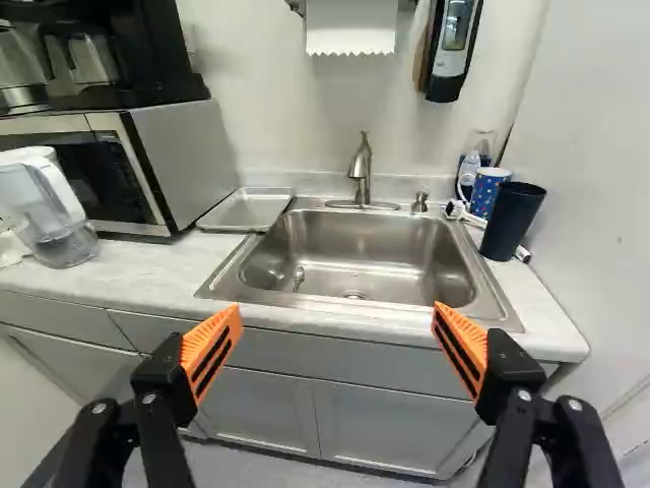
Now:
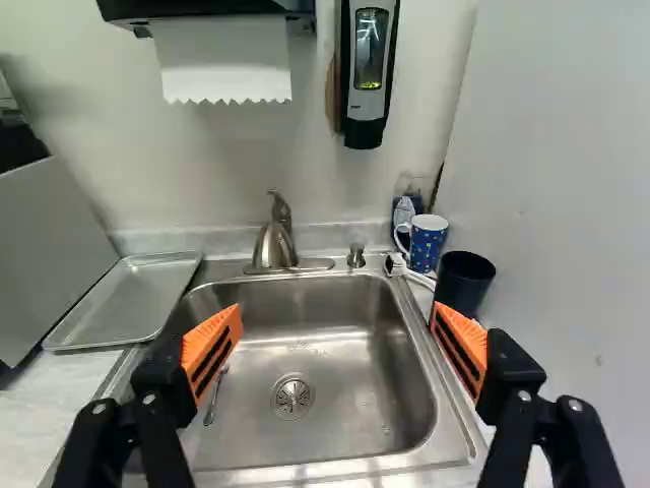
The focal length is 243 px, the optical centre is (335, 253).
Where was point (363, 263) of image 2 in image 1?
[425, 209]
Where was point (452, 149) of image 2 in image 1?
[523, 107]
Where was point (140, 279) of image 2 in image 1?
[249, 203]
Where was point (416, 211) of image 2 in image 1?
[482, 164]
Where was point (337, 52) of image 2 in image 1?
[430, 22]
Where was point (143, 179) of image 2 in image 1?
[264, 126]
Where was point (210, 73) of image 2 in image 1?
[340, 33]
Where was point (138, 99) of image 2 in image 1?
[274, 61]
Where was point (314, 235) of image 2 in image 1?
[386, 184]
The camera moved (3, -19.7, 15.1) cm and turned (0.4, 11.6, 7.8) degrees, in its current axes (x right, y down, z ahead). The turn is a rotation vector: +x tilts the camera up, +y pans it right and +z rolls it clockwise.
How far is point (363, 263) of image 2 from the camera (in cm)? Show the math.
Match in image 1: (425, 209)
Lens distortion: small
With the camera's turn undone = (425, 209) rotated by (-0.4, -11.6, -7.8) degrees = (366, 205)
Disparity in y = 205 − 263 = -58 px
Pixels from centre = 205 − 253 = -48 px
Depth = (focal length × move down − pixels from centre × move ahead) ÷ disparity = (243 × (-19.7) − (-48) × 15.1) ÷ (-58) = (-4787.1 − (-724.8)) ÷ (-58) = -4062.3 ÷ (-58) = 70.0 cm
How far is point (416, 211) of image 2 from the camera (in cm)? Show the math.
Match in image 1: (482, 164)
Lens distortion: small
With the camera's turn undone = (482, 164) rotated by (-0.4, -11.6, -7.8) degrees = (410, 159)
Disparity in y = 159 − 211 = -52 px
Pixels from centre = 159 − 253 = -94 px
Depth = (focal length × move down − pixels from centre × move ahead) ÷ disparity = (243 × (-19.7) − (-94) × 15.1) ÷ (-52) = (-4787.1 − (-1419.4)) ÷ (-52) = -3367.7 ÷ (-52) = 64.8 cm
